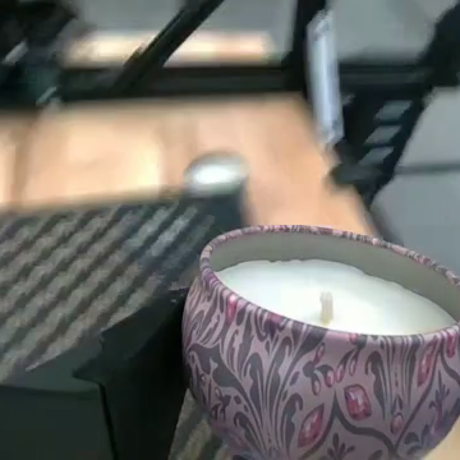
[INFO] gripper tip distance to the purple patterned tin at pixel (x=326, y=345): 4.1 cm
